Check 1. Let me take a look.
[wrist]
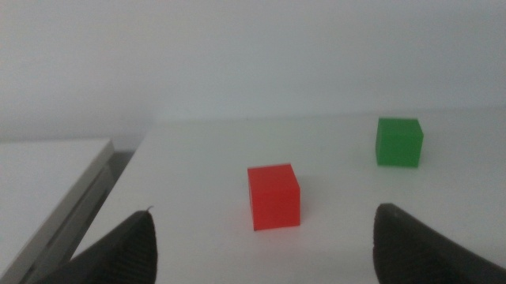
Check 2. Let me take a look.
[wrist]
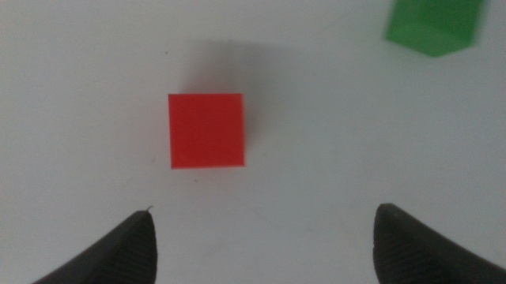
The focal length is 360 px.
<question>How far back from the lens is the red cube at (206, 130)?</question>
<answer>0.239 m.</answer>
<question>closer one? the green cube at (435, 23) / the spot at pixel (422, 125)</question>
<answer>The green cube at (435, 23).</answer>
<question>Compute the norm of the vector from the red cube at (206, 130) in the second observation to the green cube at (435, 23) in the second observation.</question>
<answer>0.182 m.</answer>
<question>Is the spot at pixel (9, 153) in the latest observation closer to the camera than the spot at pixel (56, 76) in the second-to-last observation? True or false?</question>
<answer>True.</answer>
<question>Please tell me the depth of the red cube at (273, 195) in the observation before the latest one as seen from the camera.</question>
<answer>0.364 m.</answer>
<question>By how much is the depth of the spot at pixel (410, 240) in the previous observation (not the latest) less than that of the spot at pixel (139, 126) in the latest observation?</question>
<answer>0.189 m.</answer>
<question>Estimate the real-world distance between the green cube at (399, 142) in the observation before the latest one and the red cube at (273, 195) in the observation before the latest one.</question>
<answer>0.199 m.</answer>
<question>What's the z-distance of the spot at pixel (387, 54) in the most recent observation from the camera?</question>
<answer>0.309 m.</answer>
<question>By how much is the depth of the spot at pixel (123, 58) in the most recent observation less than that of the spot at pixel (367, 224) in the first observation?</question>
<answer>0.103 m.</answer>
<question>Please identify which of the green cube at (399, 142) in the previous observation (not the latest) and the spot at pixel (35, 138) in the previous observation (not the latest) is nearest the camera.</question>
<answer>The green cube at (399, 142) in the previous observation (not the latest).</answer>
